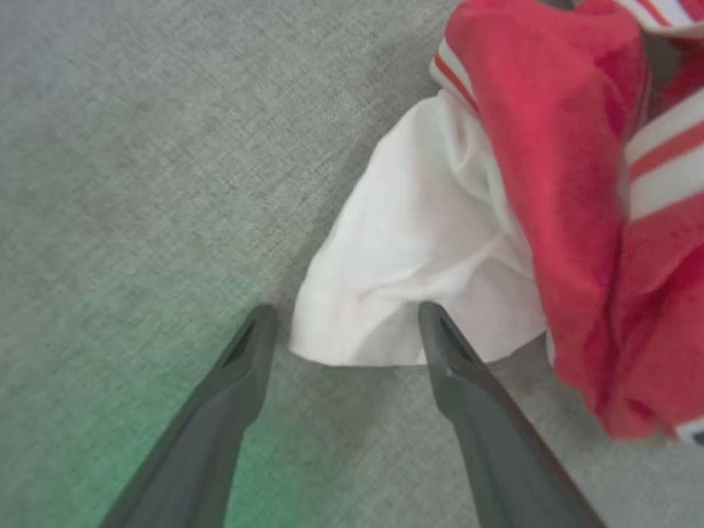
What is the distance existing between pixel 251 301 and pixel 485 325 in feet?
0.22

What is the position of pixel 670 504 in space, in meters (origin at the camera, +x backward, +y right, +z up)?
(-0.120, 0.110, -0.084)

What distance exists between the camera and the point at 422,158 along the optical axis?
10.3 centimetres

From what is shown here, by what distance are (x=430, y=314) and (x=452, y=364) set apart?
0.064ft

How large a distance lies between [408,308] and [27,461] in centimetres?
10.5

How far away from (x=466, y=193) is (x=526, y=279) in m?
0.03

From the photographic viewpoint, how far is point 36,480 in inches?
3.45

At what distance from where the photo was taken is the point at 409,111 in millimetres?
107

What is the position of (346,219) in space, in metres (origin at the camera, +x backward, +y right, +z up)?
(-0.103, -0.002, 0.013)

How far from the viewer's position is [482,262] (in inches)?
4.19

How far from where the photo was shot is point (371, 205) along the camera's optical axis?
10.3 centimetres

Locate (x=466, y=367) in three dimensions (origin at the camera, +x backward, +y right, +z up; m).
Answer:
(-0.076, 0.024, -0.022)

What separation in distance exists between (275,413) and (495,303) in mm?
71

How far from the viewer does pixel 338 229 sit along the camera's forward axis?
0.10 meters

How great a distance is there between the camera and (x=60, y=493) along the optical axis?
3.47 inches

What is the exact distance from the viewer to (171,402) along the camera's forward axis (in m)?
0.09

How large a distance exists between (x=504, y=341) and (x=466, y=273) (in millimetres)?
24

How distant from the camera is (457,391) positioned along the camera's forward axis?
74 millimetres
